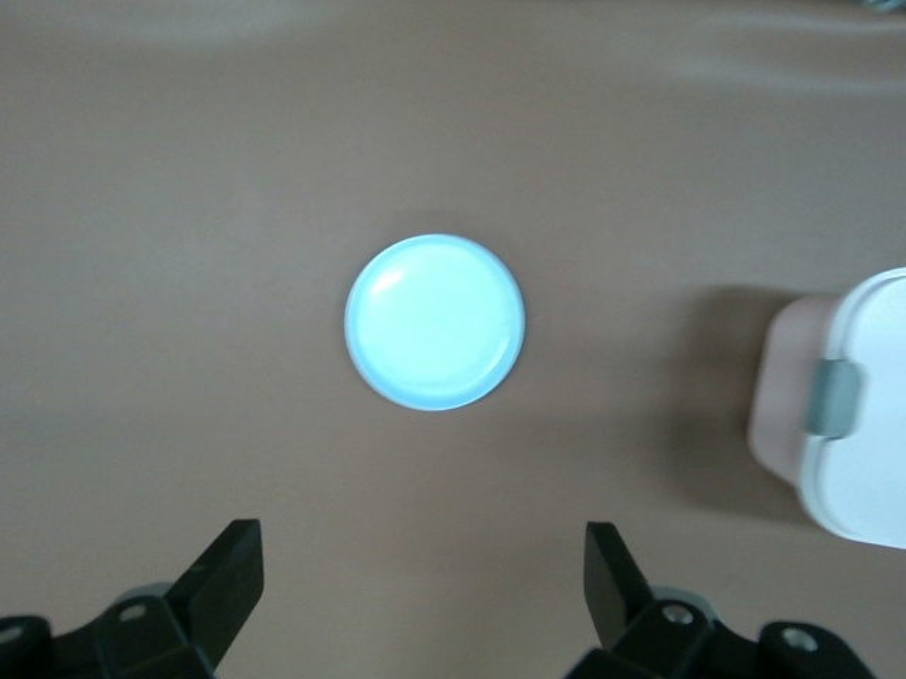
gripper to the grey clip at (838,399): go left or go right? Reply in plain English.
The lateral correction needed for the grey clip at (838,399) is to the right.
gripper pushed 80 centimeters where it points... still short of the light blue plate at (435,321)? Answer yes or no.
No.
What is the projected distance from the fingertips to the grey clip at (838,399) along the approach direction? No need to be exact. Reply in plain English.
The along-axis distance from the fingertips to the grey clip at (838,399) works out to 29 centimeters.
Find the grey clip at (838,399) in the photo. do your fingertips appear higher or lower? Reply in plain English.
In the photo, the fingertips appear lower than the grey clip at (838,399).
